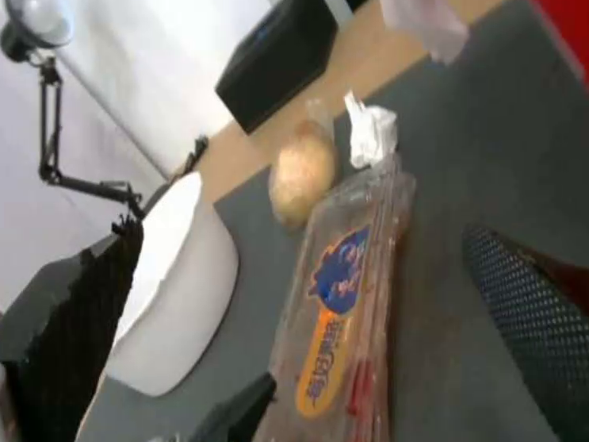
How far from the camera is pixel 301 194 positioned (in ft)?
1.378

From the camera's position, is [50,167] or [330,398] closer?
[330,398]

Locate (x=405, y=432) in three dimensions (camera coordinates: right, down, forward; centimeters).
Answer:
(6.9, 10.0, 24.2)

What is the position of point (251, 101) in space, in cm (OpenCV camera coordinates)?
(-8.1, -16.6, 71.7)

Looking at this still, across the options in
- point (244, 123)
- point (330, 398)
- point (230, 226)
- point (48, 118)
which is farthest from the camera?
point (48, 118)

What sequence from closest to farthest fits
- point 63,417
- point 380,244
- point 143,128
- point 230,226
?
1. point 63,417
2. point 380,244
3. point 230,226
4. point 143,128

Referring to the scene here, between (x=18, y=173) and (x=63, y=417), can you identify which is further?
(x=18, y=173)

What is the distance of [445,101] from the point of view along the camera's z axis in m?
0.384

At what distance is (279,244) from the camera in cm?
46.2

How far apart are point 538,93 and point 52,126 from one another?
95.4cm

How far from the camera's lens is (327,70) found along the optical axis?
0.652m

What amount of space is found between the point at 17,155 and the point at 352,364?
115.4 centimetres

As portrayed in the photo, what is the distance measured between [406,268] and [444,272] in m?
0.032

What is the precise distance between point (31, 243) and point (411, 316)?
3.978ft

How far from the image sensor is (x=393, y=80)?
470mm

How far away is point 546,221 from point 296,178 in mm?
234

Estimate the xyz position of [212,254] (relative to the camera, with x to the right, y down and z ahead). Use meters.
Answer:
(-0.096, 0.030, 0.446)

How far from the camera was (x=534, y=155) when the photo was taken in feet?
0.932

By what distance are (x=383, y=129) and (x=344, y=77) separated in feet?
0.766

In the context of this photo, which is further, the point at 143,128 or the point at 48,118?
the point at 143,128

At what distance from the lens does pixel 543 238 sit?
24.8cm

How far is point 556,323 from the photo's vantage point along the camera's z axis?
0.283ft

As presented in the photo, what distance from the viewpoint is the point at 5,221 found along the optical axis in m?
1.062
